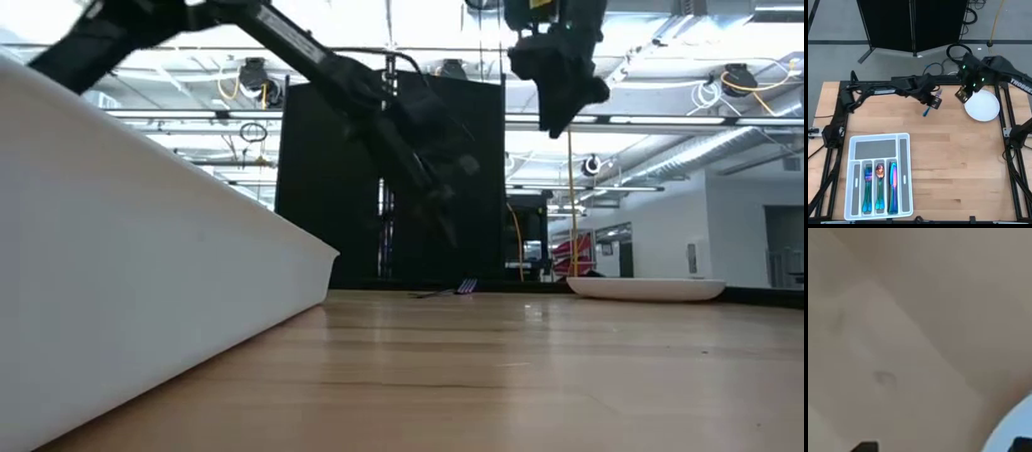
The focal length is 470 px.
Query: Depth estimate for the spot at pixel (824, 380), please.
Options: 33 cm | 19 cm | 11 cm
Result: 33 cm
Query: How far away from the viewer does the spot at pixel (845, 346) sit?
Options: 20 cm | 33 cm
Result: 33 cm
Query: How far away does the spot at pixel (862, 279) sit from the point where this was shot?
Options: 33 cm | 8 cm | 66 cm | 17 cm
Result: 33 cm
Query: Distance, the spot at pixel (862, 279) to the spot at pixel (868, 346)?
Options: 5 cm | 10 cm
Result: 5 cm
Query: Range to the spot at pixel (970, 352)?
Options: 33 cm | 50 cm
Result: 33 cm
